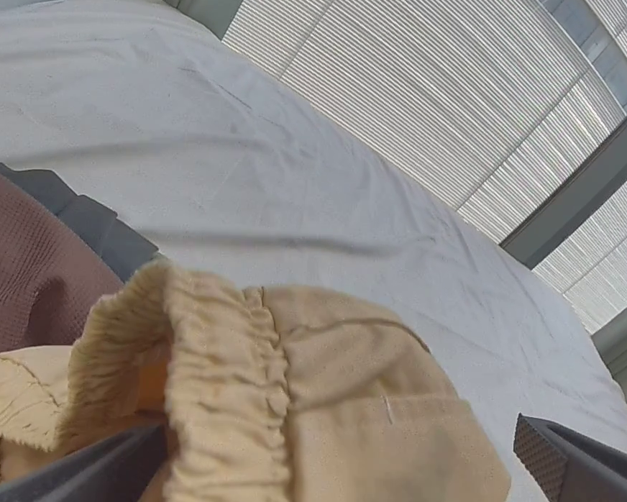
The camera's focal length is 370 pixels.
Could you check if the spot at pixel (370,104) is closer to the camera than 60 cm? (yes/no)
no
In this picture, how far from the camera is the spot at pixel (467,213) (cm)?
139.5
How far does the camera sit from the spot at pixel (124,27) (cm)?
60.4
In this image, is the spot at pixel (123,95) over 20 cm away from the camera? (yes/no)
yes
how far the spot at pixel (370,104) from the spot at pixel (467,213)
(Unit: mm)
590
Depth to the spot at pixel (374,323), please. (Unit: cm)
11.9
